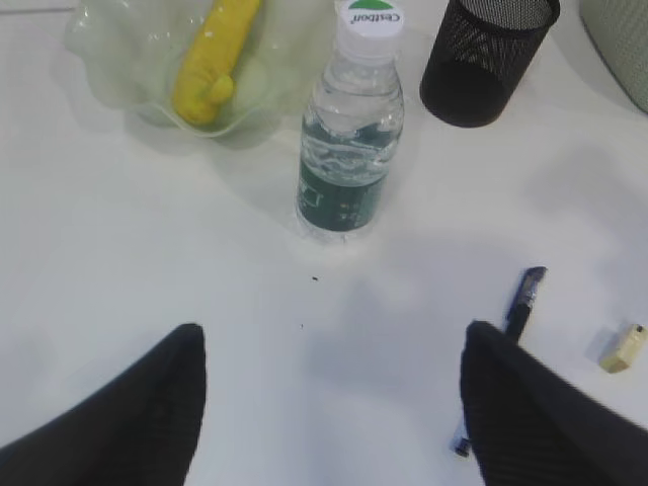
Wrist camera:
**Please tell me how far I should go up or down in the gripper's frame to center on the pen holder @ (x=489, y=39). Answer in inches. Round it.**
3 inches up

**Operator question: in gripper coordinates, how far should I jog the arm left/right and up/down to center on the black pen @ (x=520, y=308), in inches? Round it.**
5 inches to the right / 4 inches down

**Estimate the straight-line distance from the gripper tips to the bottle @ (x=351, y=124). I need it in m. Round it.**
~0.17 meters

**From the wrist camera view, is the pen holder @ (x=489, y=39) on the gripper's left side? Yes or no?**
no

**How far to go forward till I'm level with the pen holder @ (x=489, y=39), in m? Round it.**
~0.29 meters

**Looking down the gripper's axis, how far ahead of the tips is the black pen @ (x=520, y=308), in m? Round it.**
~0.21 meters

